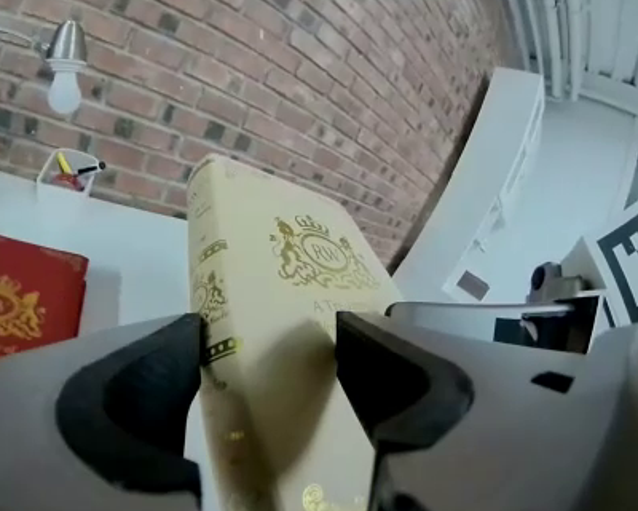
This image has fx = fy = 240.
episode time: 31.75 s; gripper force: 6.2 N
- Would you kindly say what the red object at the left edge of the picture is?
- It is a red book with gold decoration on its cover.
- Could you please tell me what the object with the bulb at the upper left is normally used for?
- Giving light
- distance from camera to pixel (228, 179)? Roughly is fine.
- 12 cm
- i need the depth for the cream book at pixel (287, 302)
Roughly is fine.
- 11 cm
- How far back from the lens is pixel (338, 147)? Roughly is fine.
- 69 cm
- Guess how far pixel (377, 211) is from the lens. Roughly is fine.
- 101 cm
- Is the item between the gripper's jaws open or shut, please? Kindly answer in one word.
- Shut
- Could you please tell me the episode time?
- The episode time is 31.75 s.
